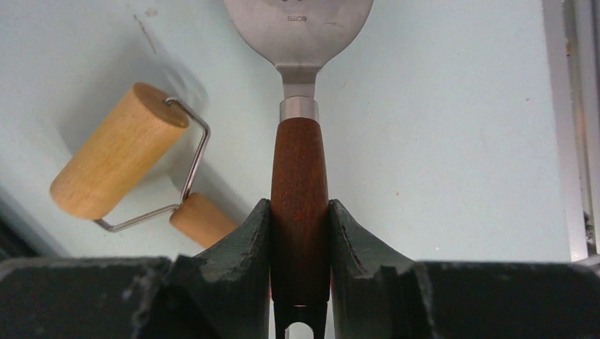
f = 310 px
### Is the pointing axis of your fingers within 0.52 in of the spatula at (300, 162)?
no

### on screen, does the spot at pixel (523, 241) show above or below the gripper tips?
below

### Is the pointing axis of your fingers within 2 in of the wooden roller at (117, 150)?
no

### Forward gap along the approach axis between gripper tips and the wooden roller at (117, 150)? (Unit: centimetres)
4.4 cm

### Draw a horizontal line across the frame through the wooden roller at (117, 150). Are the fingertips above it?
no

